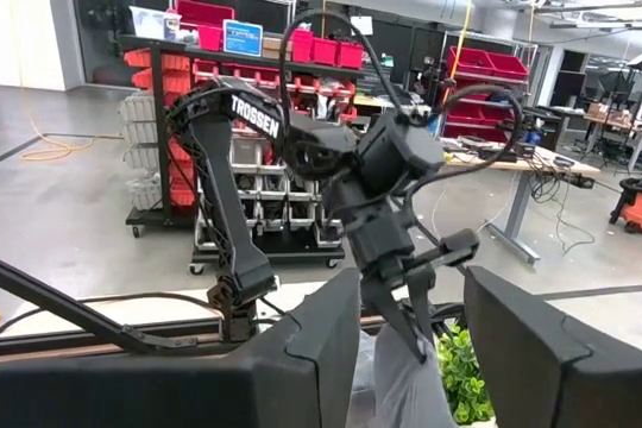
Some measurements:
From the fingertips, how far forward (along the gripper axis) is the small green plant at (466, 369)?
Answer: 0.294 meters
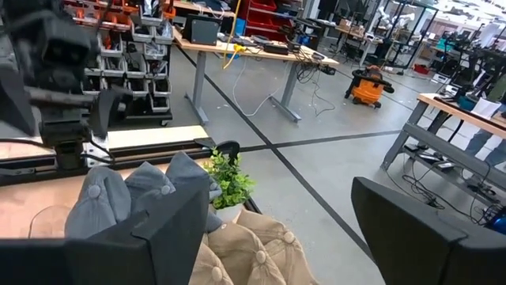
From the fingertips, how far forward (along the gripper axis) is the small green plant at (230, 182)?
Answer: 0.360 meters
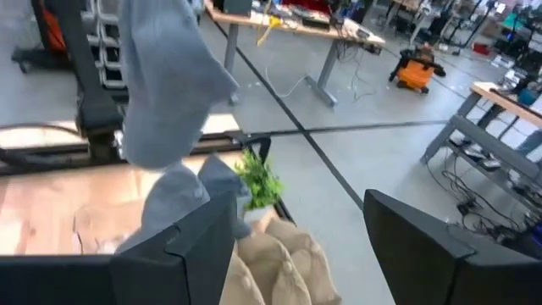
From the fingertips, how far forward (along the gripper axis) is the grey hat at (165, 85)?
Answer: 0.158 meters
